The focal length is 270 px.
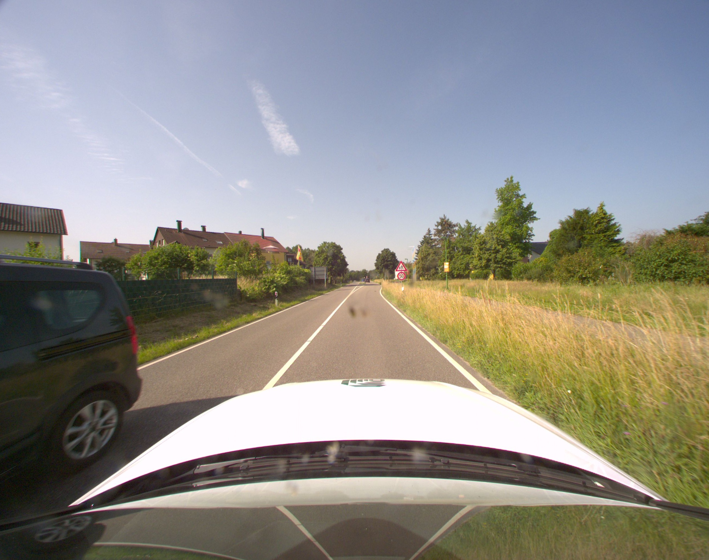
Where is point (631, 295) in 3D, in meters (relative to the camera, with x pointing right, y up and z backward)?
(9.74, -0.61, -9.51)

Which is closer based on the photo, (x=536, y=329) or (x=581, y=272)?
(x=536, y=329)

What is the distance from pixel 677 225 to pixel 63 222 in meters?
62.4

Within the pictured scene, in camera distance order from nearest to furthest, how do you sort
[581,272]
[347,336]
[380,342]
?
[380,342]
[347,336]
[581,272]

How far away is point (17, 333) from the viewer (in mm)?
1933

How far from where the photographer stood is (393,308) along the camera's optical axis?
1363cm

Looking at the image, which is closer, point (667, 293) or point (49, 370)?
point (49, 370)

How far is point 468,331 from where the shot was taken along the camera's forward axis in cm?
552

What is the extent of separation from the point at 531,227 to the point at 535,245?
34.7 ft

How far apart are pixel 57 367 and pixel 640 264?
859 inches

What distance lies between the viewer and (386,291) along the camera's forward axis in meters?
26.1

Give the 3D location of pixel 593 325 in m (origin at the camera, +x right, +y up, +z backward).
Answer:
(3.36, -0.66, -3.80)

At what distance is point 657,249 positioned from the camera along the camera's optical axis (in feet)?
47.4

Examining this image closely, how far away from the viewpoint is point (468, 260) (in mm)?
49358

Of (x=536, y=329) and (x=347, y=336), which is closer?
(x=536, y=329)

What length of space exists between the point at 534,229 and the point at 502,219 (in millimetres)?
5259

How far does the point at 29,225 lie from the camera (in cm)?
2856

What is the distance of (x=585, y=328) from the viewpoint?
3.78 metres

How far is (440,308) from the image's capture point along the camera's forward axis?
22.9ft

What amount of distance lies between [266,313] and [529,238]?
5016cm

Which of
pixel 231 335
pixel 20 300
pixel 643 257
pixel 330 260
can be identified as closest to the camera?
pixel 20 300

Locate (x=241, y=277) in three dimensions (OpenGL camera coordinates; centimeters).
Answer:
(-902, 5, -2027)

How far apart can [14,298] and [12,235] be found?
138 ft
